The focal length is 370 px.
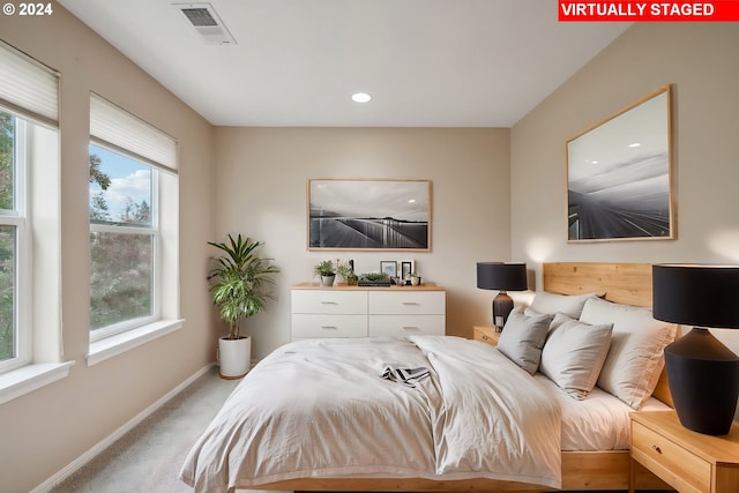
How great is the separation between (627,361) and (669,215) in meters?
0.84

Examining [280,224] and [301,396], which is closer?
[301,396]

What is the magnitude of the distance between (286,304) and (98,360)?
2036 mm

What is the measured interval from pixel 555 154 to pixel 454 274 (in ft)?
5.41

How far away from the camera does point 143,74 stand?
114 inches

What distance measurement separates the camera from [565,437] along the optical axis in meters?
1.77

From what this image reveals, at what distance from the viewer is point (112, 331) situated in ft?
9.03

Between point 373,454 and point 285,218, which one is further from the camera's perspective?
point 285,218

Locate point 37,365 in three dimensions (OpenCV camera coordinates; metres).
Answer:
(-1.85, 0.66, 2.04)

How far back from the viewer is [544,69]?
9.36 feet

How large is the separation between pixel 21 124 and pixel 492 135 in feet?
13.3

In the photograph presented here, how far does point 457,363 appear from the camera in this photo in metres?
2.19

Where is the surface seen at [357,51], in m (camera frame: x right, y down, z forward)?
(-0.09, -1.37, 2.58)

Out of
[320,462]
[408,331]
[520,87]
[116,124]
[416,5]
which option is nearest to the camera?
[320,462]

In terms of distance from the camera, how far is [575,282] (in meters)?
2.89

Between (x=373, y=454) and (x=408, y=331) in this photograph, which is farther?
(x=408, y=331)

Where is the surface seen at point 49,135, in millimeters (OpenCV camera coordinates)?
(-1820, -630, 2080)

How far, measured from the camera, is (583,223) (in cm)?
281

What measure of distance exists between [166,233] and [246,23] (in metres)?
2.04

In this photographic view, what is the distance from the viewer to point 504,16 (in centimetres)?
220

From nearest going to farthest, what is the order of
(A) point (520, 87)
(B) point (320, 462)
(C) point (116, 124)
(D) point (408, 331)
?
(B) point (320, 462) → (C) point (116, 124) → (A) point (520, 87) → (D) point (408, 331)

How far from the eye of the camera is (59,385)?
2.07 metres

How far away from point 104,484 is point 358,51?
3.08 metres
